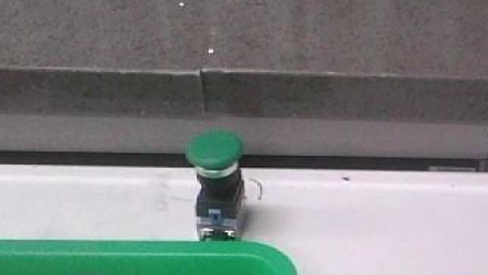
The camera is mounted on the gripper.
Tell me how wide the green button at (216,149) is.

Approx. 3.6 centimetres

